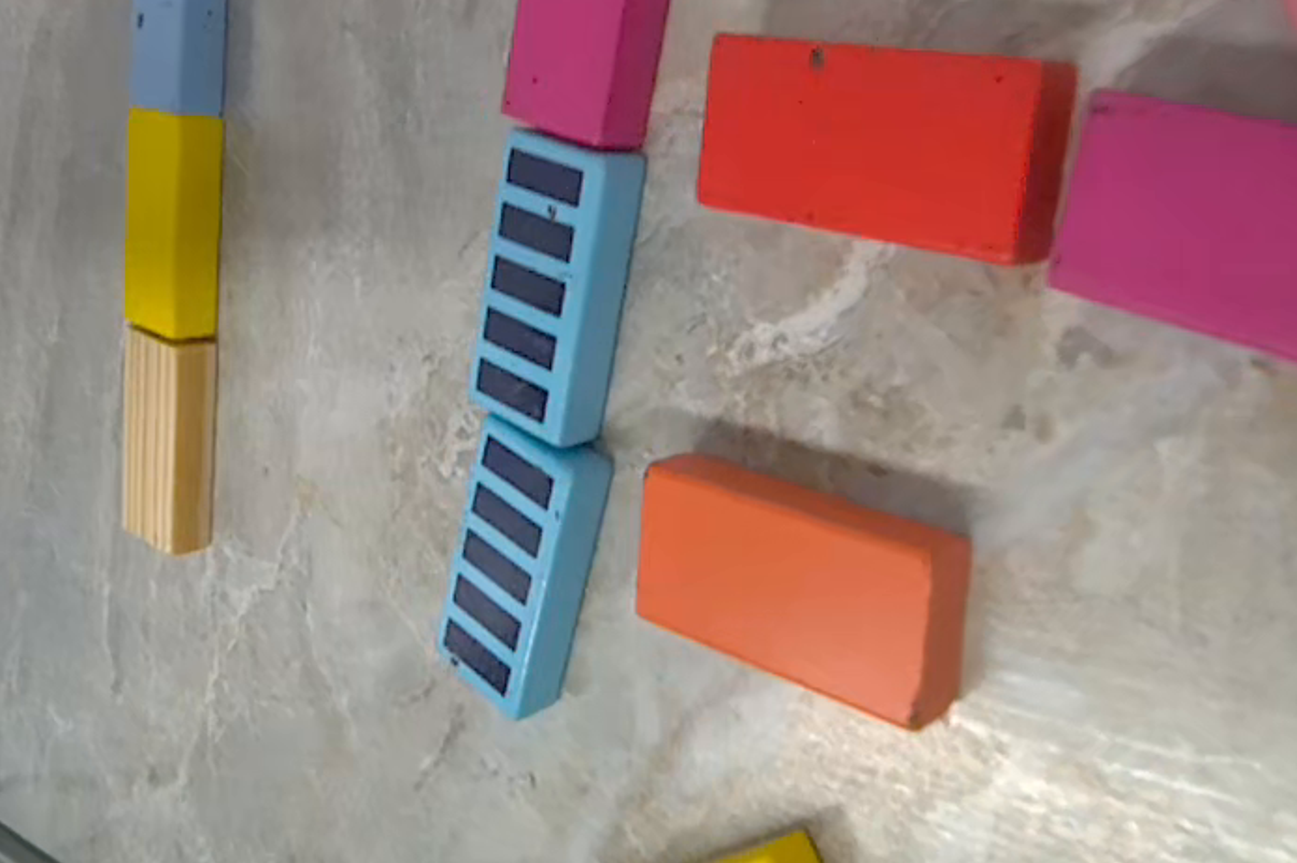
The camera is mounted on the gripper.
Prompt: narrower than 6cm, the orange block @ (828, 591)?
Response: Yes

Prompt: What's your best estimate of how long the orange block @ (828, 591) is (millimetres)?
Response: Approximately 63mm.

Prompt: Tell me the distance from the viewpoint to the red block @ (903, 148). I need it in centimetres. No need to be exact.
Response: Depth: 21cm.

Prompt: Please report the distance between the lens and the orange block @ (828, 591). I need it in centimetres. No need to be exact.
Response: It's 22cm away.

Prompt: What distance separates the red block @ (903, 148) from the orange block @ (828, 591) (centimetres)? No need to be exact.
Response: Around 7cm, point to point.

